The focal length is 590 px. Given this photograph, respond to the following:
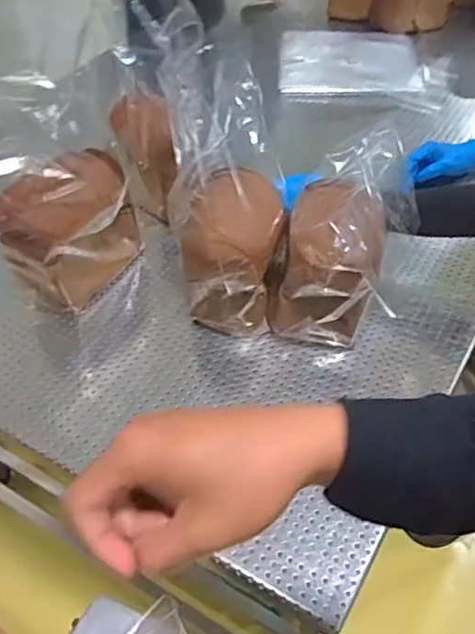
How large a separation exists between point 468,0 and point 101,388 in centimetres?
138.1

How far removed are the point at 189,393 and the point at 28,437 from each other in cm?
21.5

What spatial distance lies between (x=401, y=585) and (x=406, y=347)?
80.3 centimetres

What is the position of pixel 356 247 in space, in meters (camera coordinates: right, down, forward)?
(0.142, -0.081, 0.705)

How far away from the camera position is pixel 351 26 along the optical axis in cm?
157.2

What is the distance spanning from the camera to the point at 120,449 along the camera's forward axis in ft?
0.891

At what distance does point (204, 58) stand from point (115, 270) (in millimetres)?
348

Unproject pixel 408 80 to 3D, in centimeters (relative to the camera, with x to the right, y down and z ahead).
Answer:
(38.3, -52.5, 134.9)

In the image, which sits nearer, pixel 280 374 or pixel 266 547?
pixel 266 547

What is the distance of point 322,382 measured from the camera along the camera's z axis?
0.812 m

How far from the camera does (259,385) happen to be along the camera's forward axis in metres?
0.815

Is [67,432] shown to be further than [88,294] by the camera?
No

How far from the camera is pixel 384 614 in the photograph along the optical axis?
1.346 metres

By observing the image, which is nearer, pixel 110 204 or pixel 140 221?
pixel 110 204

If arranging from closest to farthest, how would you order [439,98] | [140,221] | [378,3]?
[140,221] → [439,98] → [378,3]

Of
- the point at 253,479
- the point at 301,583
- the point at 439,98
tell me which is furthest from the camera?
the point at 439,98

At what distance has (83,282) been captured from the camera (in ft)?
2.941

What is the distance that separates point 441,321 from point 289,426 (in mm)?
667

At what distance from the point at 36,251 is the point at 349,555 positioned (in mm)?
557

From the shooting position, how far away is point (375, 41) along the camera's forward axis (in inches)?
59.65

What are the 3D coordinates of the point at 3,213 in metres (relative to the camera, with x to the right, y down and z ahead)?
(-0.304, -0.132, 0.791)

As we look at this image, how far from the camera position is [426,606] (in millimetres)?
1339

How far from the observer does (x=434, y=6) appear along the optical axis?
1471 millimetres
